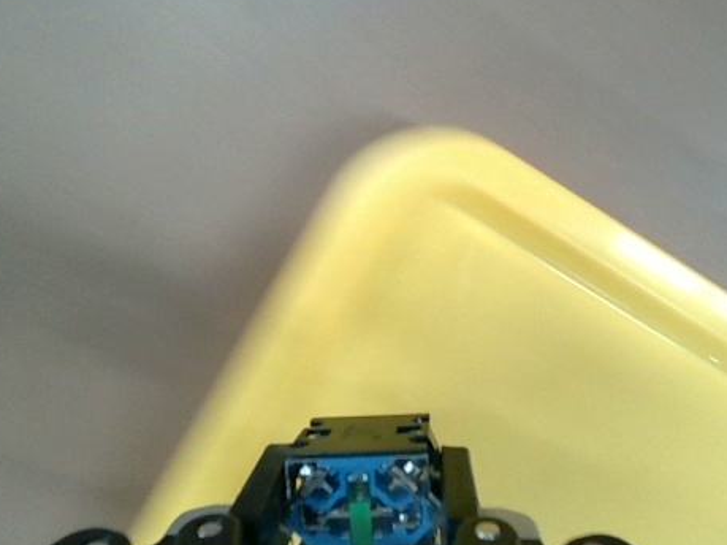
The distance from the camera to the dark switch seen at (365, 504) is 0.14 m.
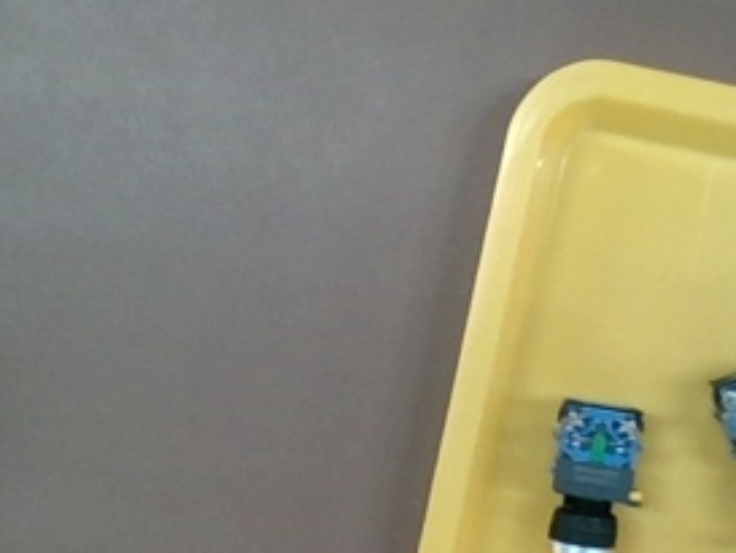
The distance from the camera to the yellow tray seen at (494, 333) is 0.43 m.
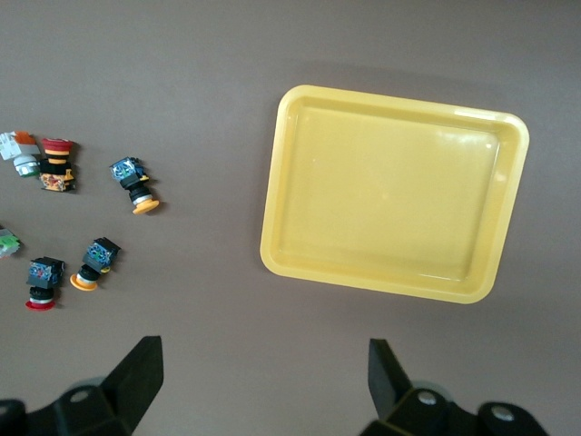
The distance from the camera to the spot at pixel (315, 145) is 0.50 m.
